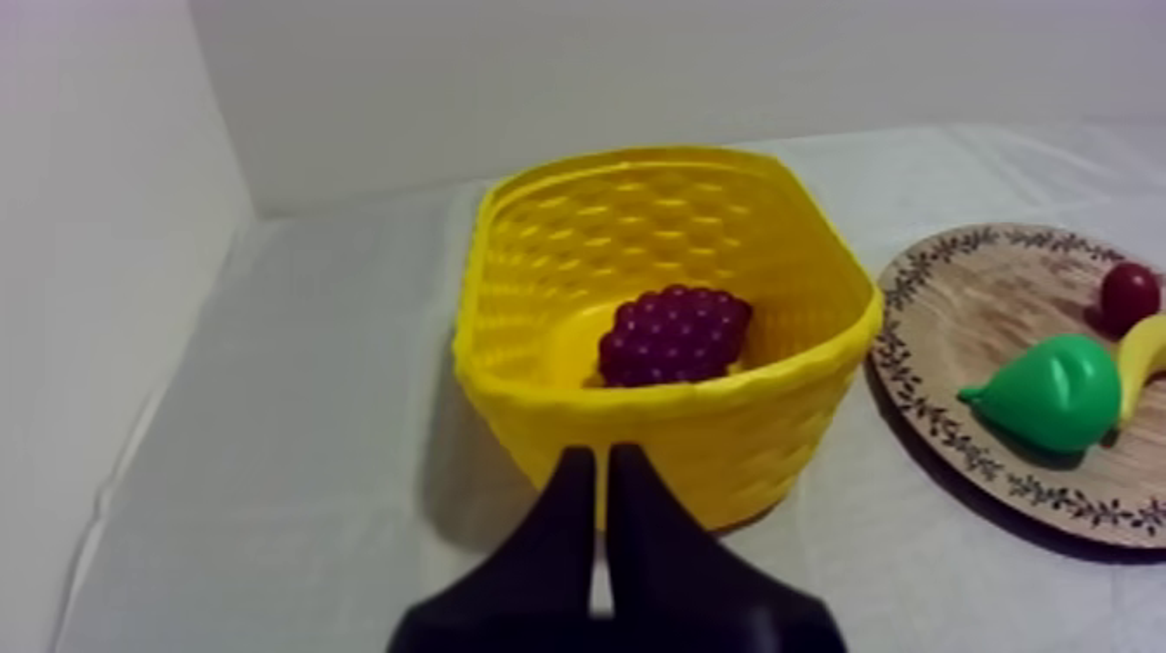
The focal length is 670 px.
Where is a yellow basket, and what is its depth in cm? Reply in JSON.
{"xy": [609, 224], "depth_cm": 45.5}
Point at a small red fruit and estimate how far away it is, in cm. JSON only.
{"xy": [1132, 294], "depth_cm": 35.7}
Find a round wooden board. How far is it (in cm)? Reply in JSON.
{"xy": [989, 289], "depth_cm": 44.2}
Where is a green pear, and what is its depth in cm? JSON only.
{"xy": [1050, 398], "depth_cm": 29.4}
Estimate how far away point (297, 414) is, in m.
0.43
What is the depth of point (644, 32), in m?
0.62
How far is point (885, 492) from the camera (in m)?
0.33
